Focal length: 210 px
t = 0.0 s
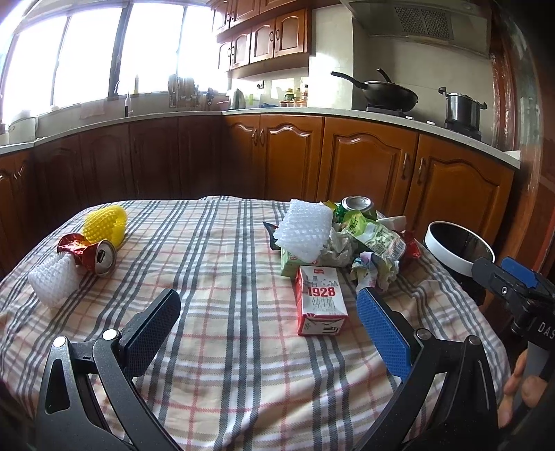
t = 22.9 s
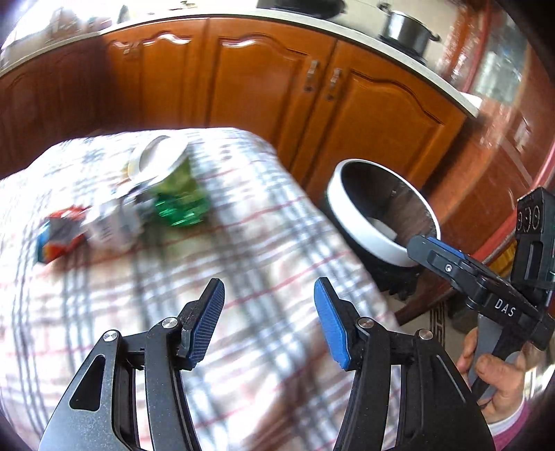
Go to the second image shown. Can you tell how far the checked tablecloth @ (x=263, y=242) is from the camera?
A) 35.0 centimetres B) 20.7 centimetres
B
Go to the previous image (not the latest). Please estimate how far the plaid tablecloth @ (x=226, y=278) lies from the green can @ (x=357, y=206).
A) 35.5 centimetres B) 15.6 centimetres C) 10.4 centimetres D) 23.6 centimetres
D
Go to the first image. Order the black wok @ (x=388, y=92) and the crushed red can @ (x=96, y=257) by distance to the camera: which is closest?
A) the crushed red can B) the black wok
A
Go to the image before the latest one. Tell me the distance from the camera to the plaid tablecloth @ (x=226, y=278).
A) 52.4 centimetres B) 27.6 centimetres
B
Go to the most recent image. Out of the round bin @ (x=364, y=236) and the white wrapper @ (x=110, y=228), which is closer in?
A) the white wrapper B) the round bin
A
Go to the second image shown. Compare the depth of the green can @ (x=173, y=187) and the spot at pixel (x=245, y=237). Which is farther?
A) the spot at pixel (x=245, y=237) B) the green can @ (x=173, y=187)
A
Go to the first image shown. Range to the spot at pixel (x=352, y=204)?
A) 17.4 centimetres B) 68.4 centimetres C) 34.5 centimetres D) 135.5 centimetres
C
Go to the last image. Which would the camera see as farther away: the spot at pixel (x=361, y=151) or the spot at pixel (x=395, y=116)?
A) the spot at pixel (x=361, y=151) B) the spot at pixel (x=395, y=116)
A
